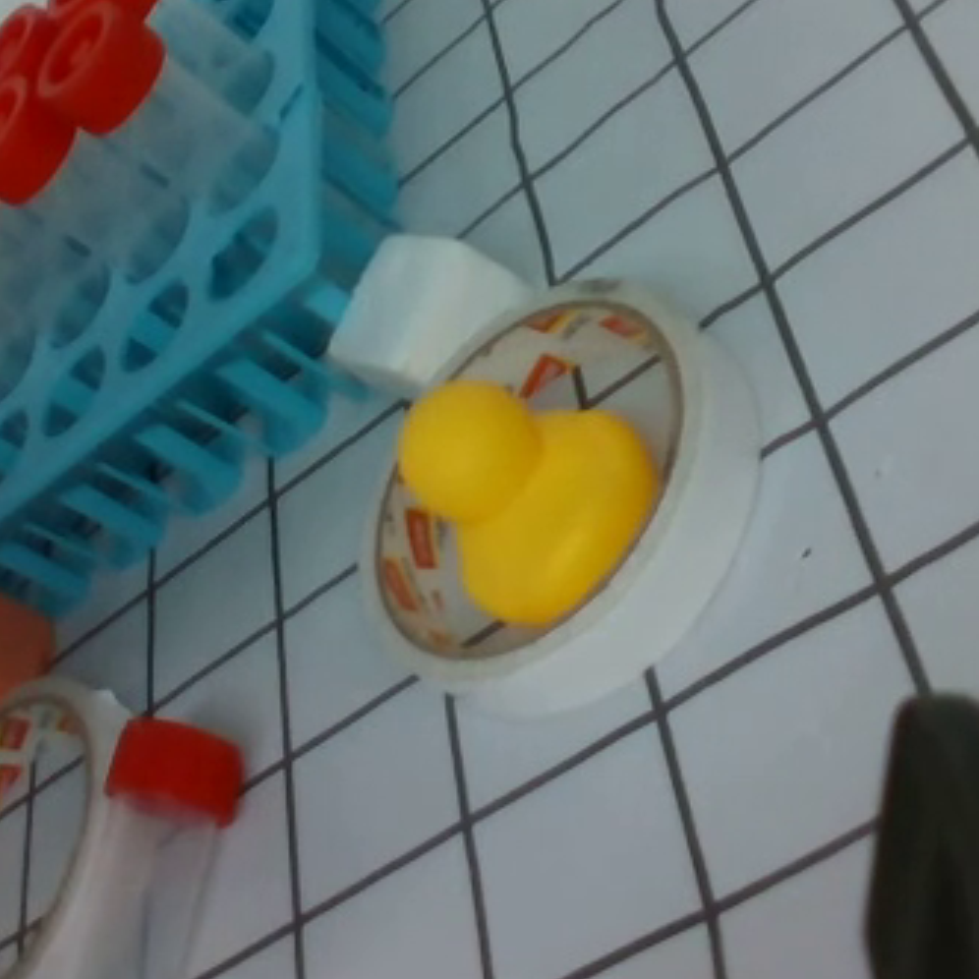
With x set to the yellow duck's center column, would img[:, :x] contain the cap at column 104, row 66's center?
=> Yes.
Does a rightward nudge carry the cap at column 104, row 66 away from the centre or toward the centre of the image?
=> Toward the centre.
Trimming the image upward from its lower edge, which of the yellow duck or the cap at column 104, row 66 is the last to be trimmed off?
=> The cap.
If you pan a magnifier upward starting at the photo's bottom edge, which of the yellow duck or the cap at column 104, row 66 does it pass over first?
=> The yellow duck.
